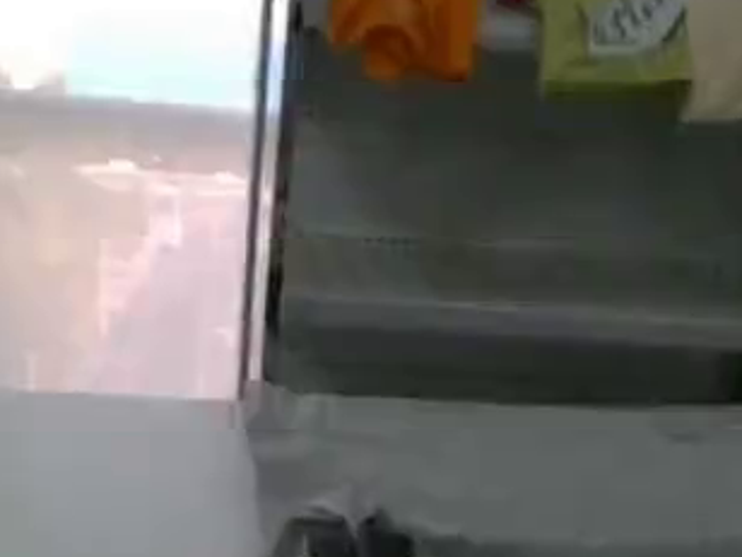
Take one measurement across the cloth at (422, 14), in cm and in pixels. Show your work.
Physical size ≈ 17.7 cm
Edge pixels: (332, 8), (478, 19)
Size in pixels = √((478 − 332)² + (19 − 8)²) = 146 px
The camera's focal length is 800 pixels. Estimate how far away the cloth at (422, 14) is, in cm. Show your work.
Depth = focal length × physical size / size in pixels = 800 × 17.7 / 146 = 97.0 cm
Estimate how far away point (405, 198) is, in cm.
138.7
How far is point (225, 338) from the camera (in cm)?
163.0
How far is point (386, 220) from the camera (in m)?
1.398
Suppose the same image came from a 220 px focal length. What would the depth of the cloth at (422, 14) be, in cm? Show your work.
Depth = focal length × physical size / size in pixels = 220 × 17.7 / 146 = 26.7 cm
